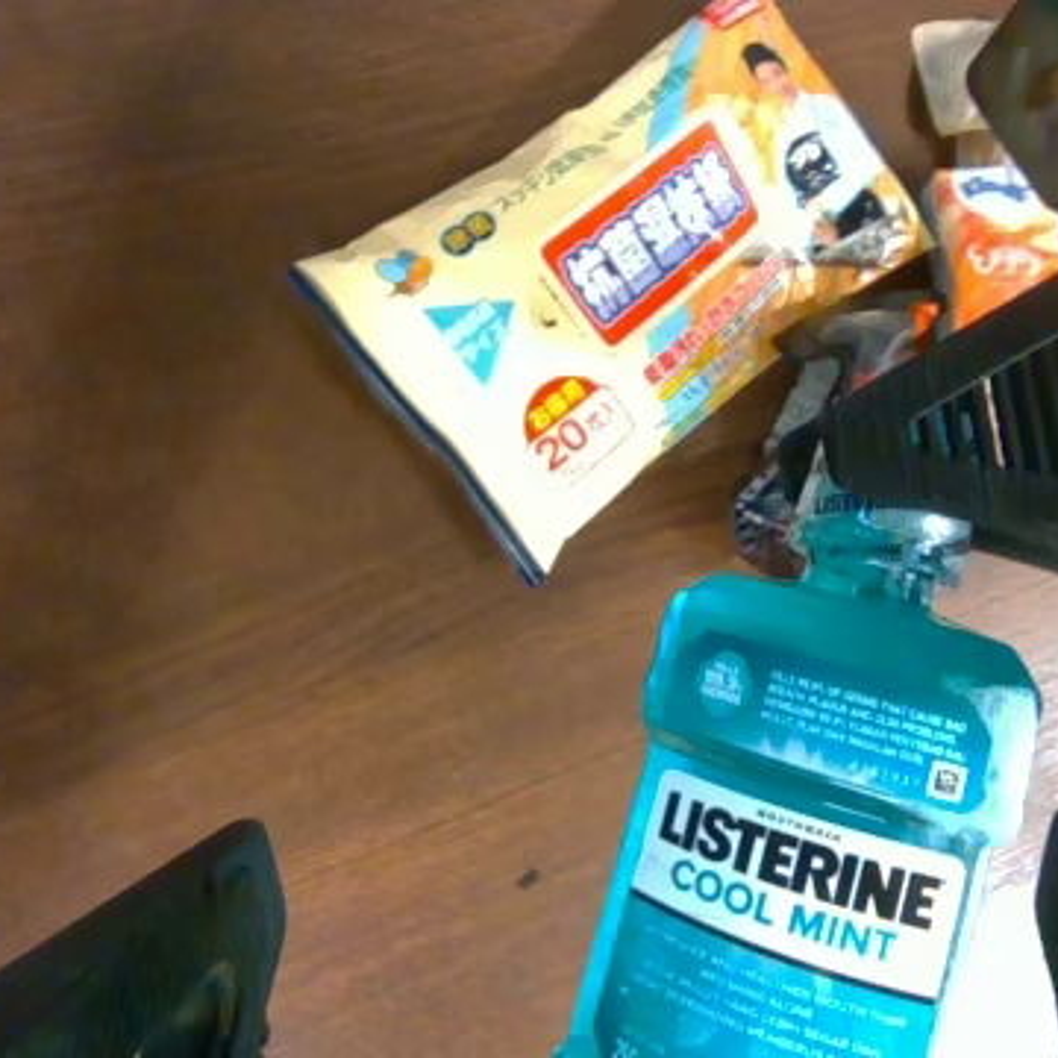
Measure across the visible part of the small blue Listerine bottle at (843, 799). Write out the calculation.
Real span ≈ 5.8 cm
Endpoints: (651, 754), (1009, 838)
Span in pixels = √((1009 − 651)² + (838 − 754)²) = 368 px
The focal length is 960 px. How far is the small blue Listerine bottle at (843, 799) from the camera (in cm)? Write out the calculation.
Distance = focal length × real span ÷ span in pixels = 960 × 5.8 ÷ 368 = 15.1 cm
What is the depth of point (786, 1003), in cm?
14.3
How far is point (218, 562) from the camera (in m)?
0.33
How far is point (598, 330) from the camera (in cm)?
34.0
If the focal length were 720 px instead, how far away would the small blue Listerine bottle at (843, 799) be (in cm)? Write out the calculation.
Distance = focal length × real span ÷ span in pixels = 720 × 5.8 ÷ 368 = 11.3 cm
